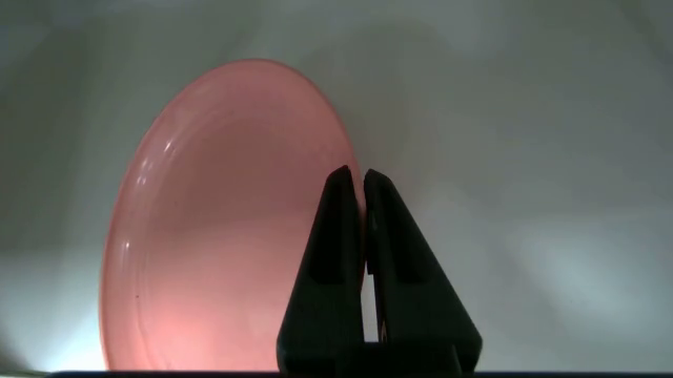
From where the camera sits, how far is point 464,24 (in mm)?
219

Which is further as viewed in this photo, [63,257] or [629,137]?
[63,257]

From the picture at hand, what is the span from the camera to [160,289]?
174mm

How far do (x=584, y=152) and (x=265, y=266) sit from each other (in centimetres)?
15.6

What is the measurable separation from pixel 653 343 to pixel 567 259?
3.6cm

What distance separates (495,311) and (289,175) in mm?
104

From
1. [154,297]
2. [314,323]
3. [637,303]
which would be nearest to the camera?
[314,323]

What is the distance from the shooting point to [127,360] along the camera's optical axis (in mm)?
165

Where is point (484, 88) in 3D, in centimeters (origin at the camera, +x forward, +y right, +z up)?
(19.1, 8.6, 5.8)

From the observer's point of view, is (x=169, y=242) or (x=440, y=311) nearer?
(x=440, y=311)

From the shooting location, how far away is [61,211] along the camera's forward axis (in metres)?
0.280

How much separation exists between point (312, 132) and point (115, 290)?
5.29 inches

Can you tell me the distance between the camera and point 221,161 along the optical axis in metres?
0.172

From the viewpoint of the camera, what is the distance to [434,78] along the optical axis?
0.679 ft

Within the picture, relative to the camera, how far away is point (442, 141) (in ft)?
0.605

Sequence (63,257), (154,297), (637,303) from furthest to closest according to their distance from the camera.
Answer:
1. (63,257)
2. (154,297)
3. (637,303)

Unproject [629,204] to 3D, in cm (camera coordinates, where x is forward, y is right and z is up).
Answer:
(14.0, 12.4, -0.5)

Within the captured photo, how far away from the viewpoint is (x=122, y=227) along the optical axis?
0.185 meters

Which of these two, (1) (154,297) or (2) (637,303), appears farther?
(1) (154,297)

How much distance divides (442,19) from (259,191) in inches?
6.84

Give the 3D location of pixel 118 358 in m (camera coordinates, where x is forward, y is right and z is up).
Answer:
(0.166, -0.103, -0.082)

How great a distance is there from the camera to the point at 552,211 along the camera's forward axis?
149 mm

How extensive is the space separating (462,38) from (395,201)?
16.4 cm
